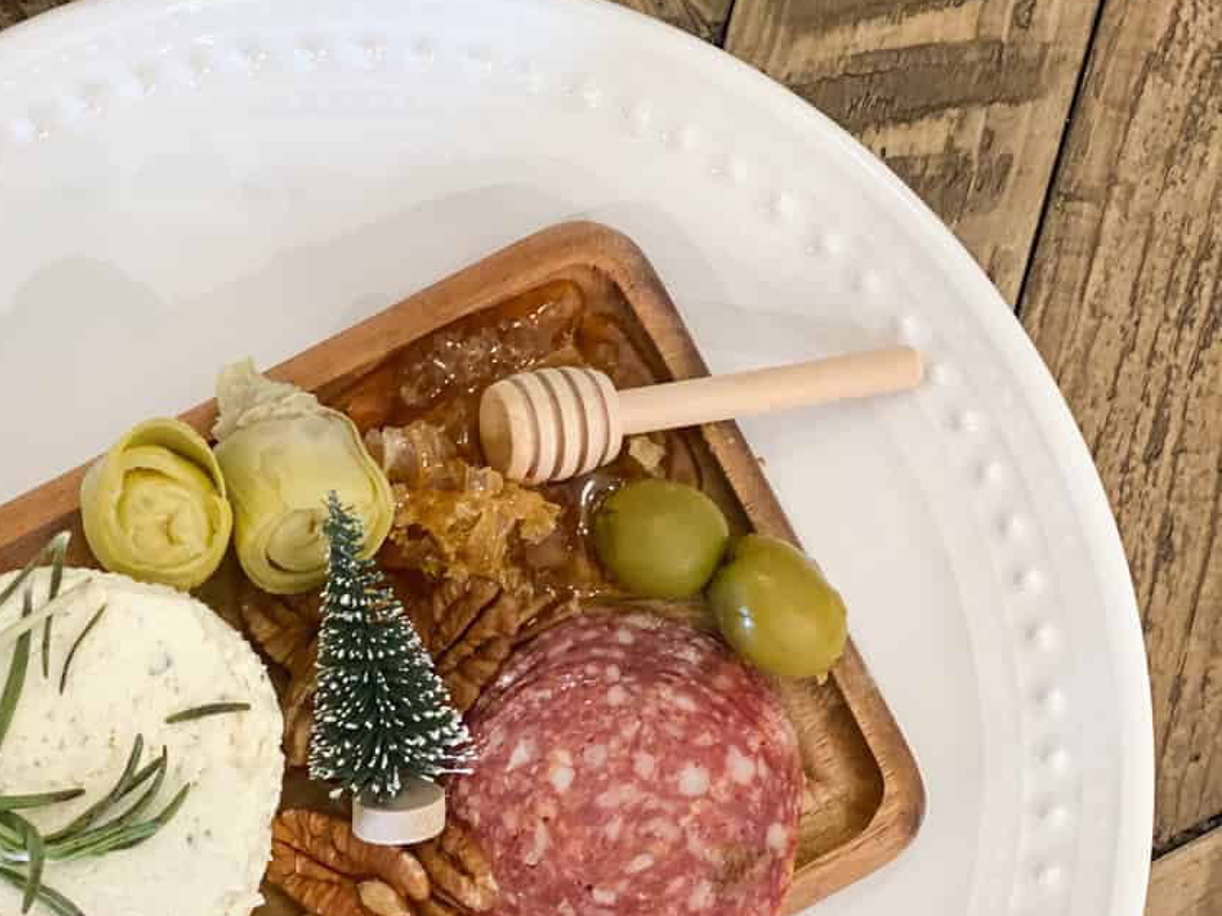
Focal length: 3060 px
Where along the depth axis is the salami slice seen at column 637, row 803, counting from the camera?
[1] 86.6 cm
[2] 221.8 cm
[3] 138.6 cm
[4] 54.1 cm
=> 4
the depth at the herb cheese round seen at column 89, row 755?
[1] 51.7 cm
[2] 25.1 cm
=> 1
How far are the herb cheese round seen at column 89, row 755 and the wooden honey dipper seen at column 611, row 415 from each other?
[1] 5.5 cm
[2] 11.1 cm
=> 2
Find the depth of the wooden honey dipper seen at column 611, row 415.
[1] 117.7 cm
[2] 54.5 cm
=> 2
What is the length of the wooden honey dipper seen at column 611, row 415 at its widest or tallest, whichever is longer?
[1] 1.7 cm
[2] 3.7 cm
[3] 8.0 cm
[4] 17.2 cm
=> 3
